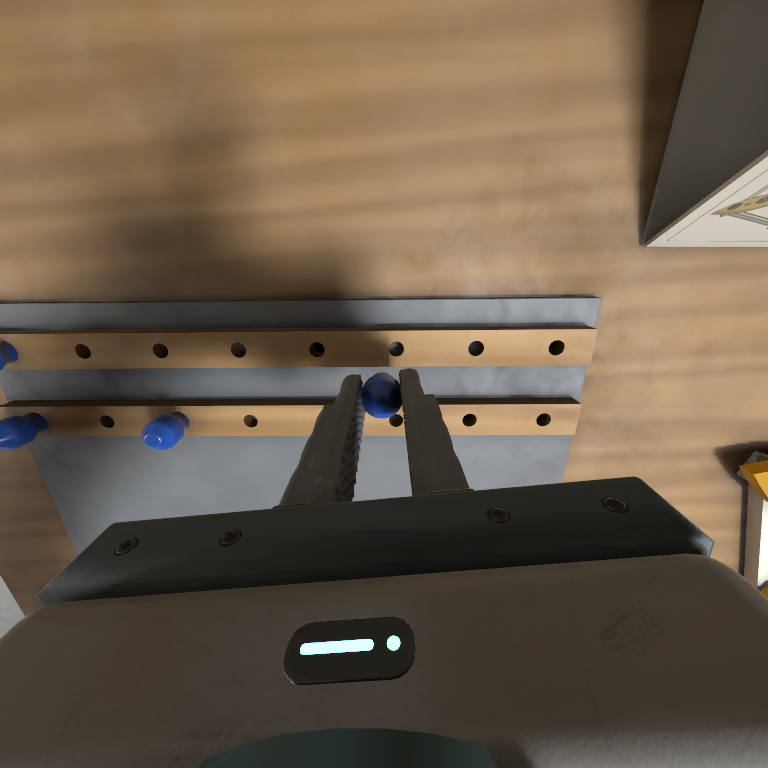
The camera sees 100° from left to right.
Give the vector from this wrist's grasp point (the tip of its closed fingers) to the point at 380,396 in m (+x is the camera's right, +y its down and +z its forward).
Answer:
(-0.001, 0.004, -0.027)

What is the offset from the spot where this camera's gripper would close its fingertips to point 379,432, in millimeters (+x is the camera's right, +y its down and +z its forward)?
(-3, 37, 59)

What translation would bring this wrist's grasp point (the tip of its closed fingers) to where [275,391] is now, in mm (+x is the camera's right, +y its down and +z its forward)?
(-90, 3, 63)

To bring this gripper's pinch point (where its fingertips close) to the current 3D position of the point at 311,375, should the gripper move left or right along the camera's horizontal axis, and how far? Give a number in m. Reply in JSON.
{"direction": "left", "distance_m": 0.059}

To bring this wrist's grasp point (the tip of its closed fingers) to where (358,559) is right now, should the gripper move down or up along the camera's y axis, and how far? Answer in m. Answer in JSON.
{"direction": "down", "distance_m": 0.031}

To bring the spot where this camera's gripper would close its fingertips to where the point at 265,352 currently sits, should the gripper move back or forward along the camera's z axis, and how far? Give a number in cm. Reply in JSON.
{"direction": "forward", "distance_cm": 3.6}

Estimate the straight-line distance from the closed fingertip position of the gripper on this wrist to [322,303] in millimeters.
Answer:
87

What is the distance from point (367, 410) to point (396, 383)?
0.023 m

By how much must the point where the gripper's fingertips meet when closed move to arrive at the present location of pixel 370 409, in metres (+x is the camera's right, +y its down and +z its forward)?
(-0.007, 0.012, -0.022)

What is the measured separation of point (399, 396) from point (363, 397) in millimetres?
21

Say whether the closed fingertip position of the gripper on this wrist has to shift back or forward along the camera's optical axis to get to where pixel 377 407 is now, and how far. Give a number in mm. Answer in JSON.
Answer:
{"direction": "back", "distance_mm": 25}

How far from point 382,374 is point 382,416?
0.026m

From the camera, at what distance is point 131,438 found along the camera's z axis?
0.289m

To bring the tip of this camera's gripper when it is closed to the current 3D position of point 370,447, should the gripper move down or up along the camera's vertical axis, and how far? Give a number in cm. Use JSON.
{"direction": "down", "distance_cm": 5.4}

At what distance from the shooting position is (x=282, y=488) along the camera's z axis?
306 millimetres

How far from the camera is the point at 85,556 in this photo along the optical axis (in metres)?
0.071

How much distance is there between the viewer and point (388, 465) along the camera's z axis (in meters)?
0.295

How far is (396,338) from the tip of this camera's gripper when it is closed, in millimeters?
50

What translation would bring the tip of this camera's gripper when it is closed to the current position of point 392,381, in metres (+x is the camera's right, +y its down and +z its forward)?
(0.006, -0.005, -0.019)

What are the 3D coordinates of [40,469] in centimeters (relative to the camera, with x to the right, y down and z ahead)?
(-32.2, 8.0, 30.1)
